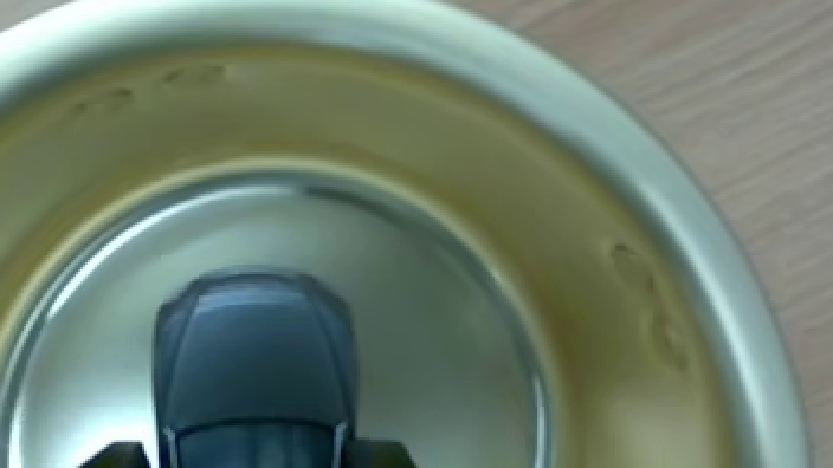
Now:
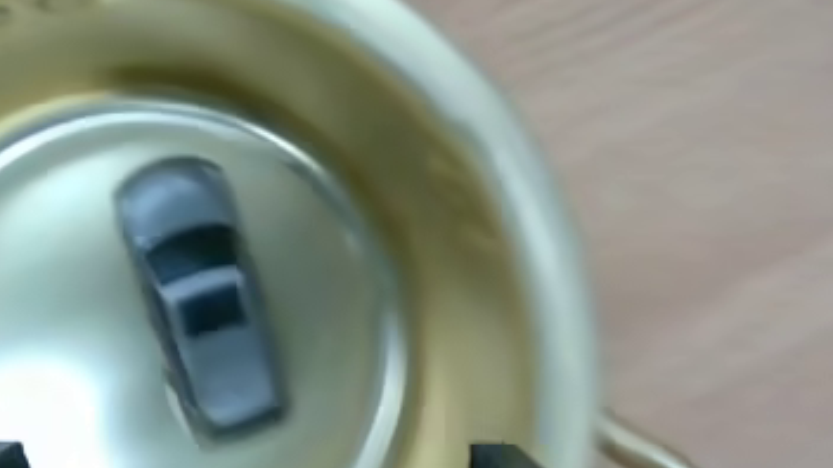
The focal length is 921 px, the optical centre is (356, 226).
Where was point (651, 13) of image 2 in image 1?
[824, 50]
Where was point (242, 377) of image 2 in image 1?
out of view
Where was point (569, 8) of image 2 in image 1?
[729, 49]
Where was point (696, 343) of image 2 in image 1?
out of view
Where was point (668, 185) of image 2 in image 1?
out of view
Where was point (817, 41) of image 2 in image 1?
out of view
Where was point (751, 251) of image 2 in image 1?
out of view
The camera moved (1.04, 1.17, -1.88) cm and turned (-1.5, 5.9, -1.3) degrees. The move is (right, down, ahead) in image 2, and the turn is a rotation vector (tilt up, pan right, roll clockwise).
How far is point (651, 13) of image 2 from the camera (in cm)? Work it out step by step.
Match in image 1: (824, 50)
Lens distortion: small
Corrected for the turn = (824, 50) rotated by (1.5, -5.9, 1.3) degrees = (716, 43)
Disparity in x = 716 - 651 = 65 px
Pixels from centre = 716 - 356 = 360 px
Depth = (focal length × move right - pixels from centre × move ahead) / disparity = (921 × 1.04 - 360 × (-1.88)) / 65 = (957.84 - (-676.8)) / 65 = 1634.64 / 65 = 25.1 cm
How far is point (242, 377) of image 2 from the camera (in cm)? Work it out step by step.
Match in image 1: out of view, so can't triangulate
Estimated depth ≈ 21.4 cm
